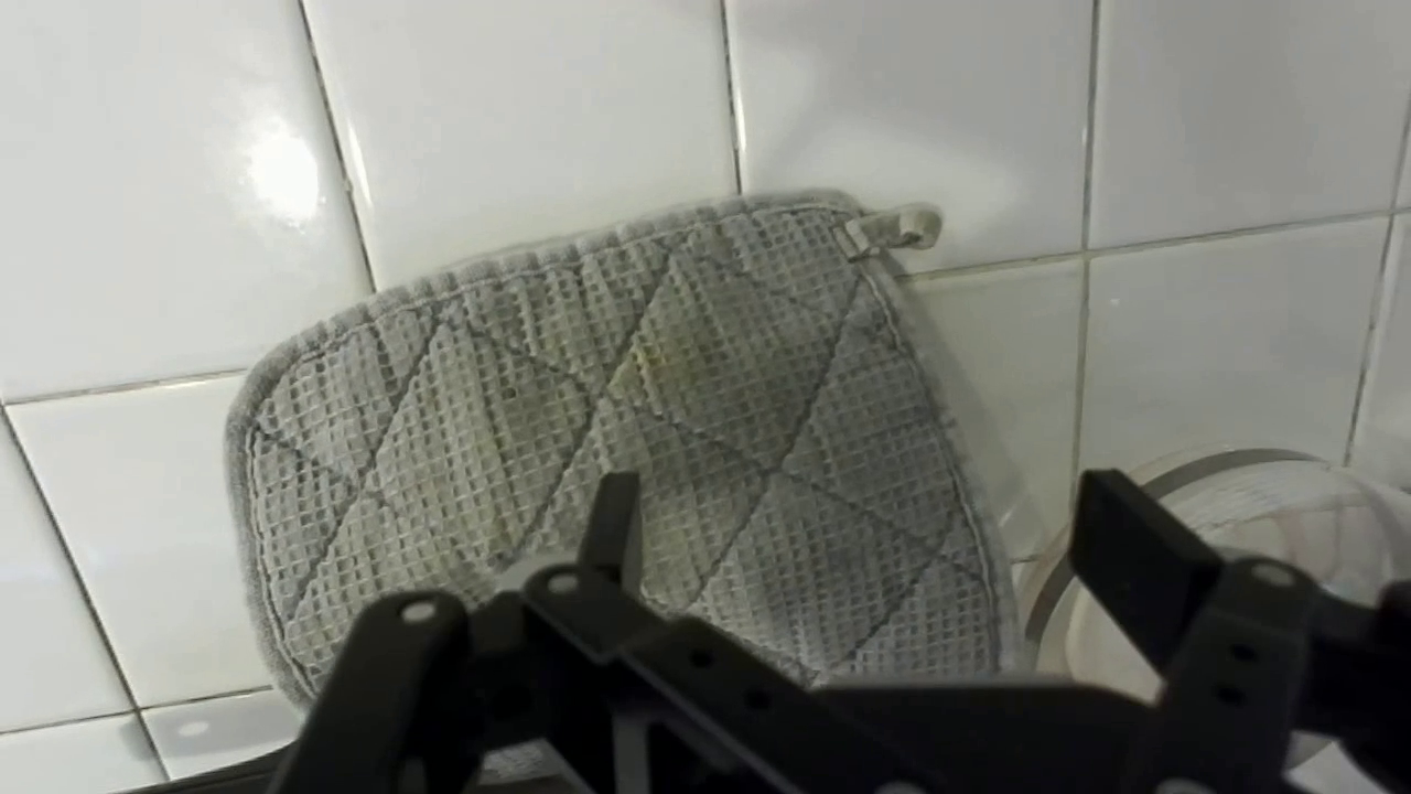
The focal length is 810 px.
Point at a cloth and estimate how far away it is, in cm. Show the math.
Pixel: (685, 407)
Edge pixels: (227, 471), (958, 429)
Span in the image = √((958 − 227)² + (471 − 429)²) = 732 px
Real span ≈ 19.3 cm
Distance from the camera = focal length × real span ÷ span in the image = 810 × 19.3 ÷ 732 = 21.4 cm
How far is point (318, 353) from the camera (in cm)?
21.1
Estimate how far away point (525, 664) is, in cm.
11.2
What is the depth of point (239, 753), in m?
0.283
